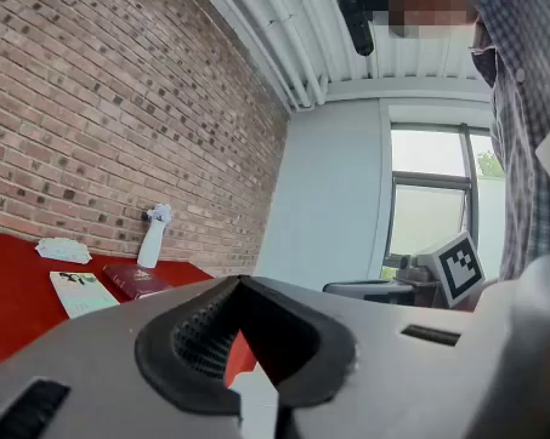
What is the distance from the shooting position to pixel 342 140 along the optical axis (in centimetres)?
180.4

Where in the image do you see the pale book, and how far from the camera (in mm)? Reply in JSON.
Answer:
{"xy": [83, 294], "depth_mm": 313}

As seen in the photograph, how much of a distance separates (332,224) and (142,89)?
1757 mm

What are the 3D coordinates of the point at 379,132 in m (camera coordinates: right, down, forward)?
(1.091, -0.826, 1.672)

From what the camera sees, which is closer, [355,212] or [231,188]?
[231,188]

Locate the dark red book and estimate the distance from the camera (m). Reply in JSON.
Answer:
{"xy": [136, 280], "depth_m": 0.491}

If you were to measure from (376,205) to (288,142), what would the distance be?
1.16m

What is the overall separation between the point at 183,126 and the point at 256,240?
1.27 metres

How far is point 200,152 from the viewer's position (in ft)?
3.32

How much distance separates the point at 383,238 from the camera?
5.077ft

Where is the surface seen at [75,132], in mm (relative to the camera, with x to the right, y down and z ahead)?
(-759, -315, 397)

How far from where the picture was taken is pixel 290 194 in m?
1.94

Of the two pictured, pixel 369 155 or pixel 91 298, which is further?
pixel 369 155

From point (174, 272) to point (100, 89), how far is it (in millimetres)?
939

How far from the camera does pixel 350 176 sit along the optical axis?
173.5 centimetres

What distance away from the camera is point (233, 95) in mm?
1148

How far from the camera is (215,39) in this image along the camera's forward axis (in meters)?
0.85

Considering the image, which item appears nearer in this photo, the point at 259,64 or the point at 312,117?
the point at 259,64

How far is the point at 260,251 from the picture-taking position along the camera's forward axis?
6.403 feet
